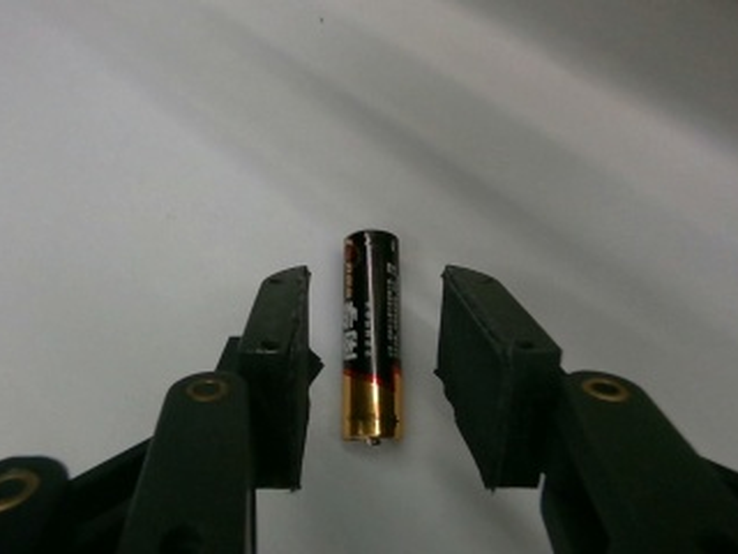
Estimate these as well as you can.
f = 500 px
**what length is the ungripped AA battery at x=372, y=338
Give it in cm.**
5.1 centimeters

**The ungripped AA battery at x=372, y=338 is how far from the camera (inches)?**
4.6 inches

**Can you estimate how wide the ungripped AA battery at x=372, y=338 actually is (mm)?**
13 millimeters

